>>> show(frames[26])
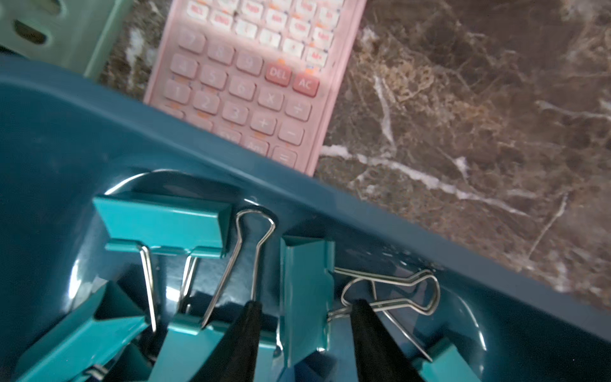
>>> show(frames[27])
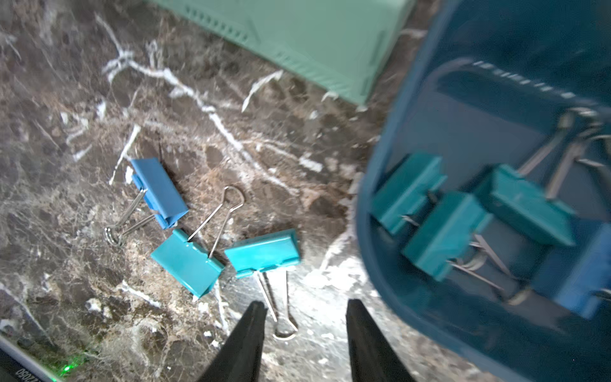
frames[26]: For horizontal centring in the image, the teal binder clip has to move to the right.
